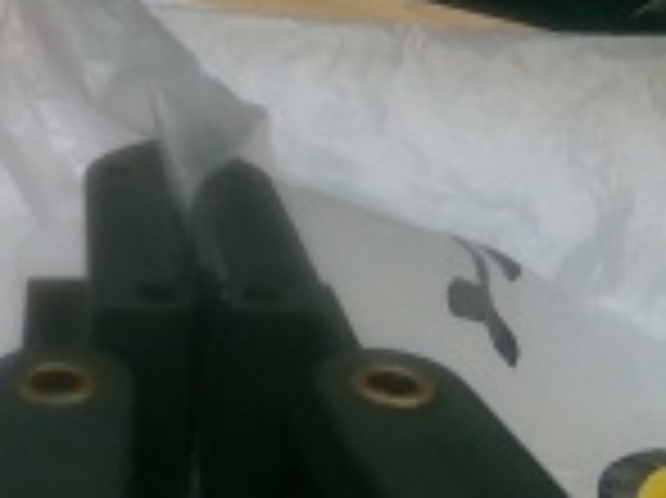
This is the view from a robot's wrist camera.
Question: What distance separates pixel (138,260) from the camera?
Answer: 84 mm

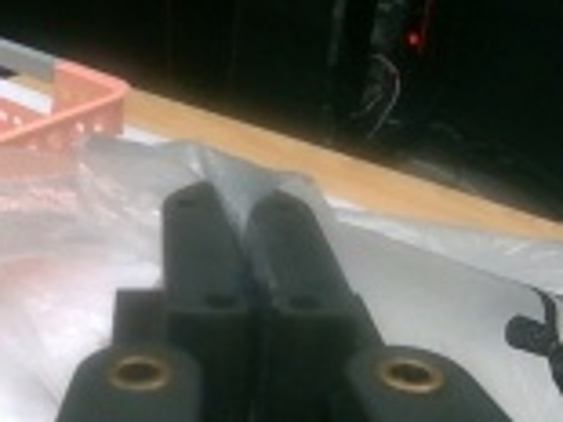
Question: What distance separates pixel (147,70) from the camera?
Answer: 1601 mm

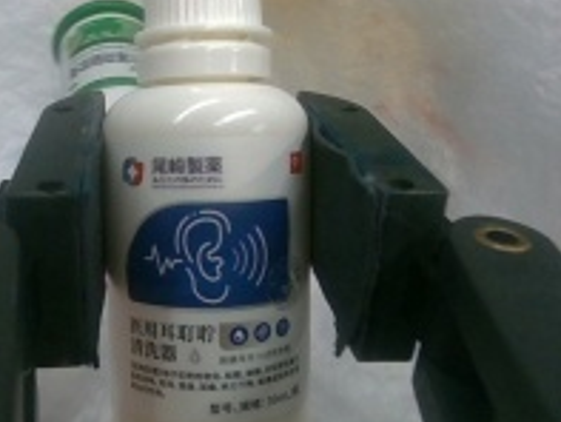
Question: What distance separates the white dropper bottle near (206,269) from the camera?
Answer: 89 mm

